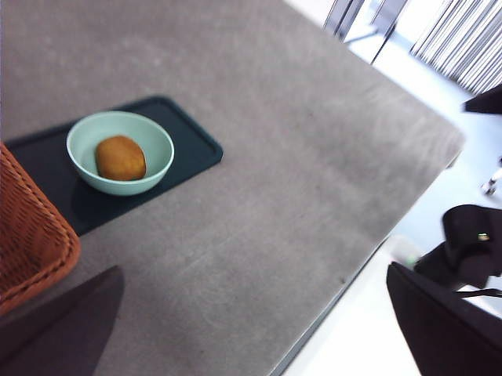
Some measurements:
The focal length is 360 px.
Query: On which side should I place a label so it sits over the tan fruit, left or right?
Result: left
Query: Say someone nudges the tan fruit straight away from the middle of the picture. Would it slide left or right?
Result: left
